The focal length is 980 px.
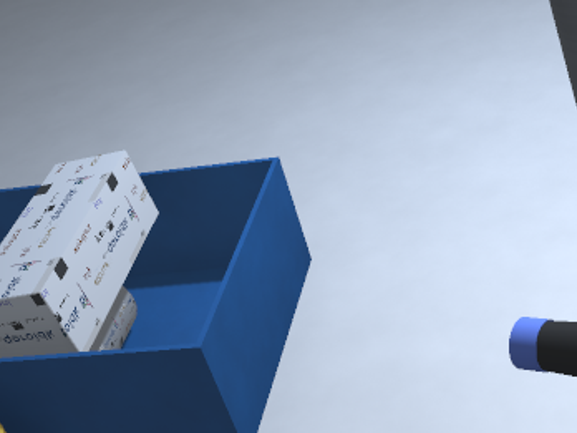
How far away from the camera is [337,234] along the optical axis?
39.36 inches

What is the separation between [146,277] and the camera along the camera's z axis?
102.2 cm

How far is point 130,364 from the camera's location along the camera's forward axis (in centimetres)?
73.2

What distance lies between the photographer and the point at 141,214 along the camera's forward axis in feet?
2.980

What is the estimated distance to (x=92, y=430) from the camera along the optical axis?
2.579 feet

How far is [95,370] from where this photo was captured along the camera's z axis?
74.4 centimetres

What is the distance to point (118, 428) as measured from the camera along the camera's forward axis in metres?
0.779

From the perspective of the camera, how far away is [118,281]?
33.55 inches
